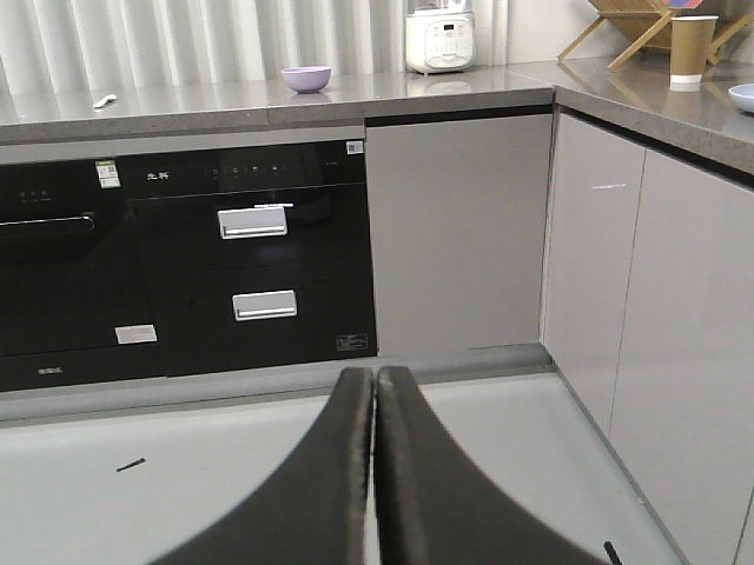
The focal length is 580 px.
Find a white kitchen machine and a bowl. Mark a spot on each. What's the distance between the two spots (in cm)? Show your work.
White kitchen machine: at (438, 40), depth ≈ 173.0 cm
Bowl: at (308, 79), depth ≈ 150.0 cm
Difference across the image ≈ 40.4 cm
Depth difference = 173.0 - 150.0 = 23.0 cm
Straight-line distance = √(difference across the image² + depth difference²) = √(40.4² + 23.0²) = 46.5 cm
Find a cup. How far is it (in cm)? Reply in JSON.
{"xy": [694, 50], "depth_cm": 124.7}
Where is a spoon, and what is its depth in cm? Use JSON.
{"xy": [104, 102], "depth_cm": 152.5}
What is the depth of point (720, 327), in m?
0.862
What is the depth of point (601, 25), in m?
1.935
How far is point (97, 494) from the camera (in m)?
1.383
